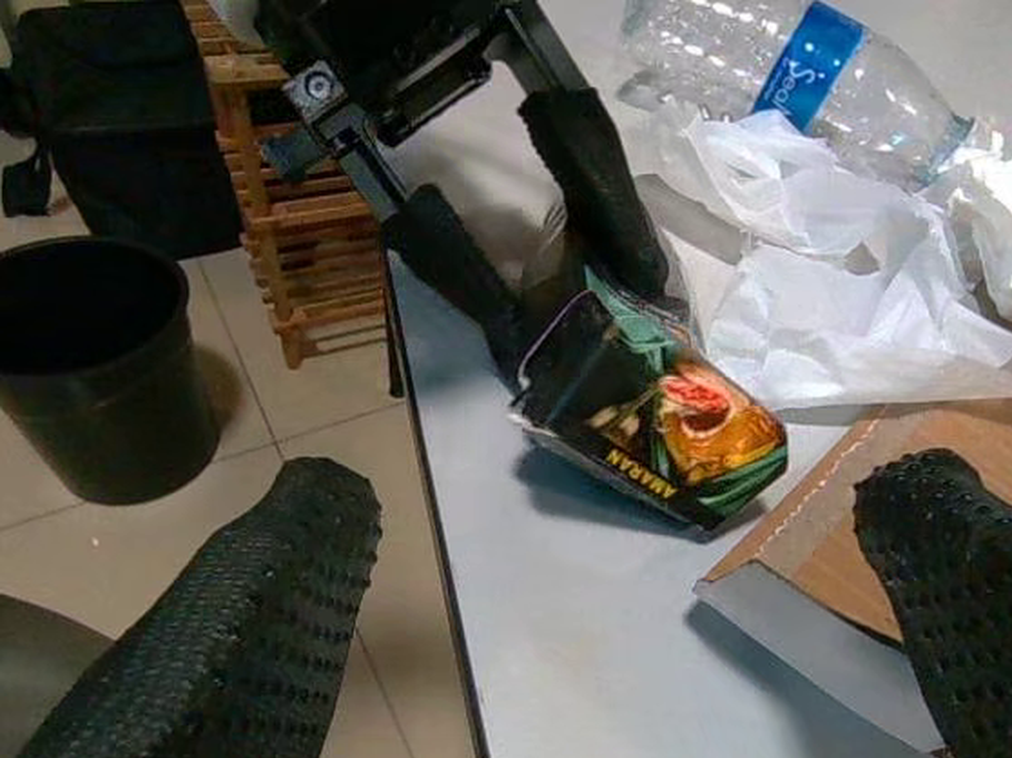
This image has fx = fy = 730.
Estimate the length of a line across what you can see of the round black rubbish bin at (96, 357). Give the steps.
True size ≈ 31.9 cm
Edges: (71, 238), (127, 502)
Size in pixels = √((127 − 71)² + (502 − 238)²) = 270 px
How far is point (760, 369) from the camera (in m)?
0.19
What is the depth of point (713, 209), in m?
0.22
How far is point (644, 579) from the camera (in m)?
0.15
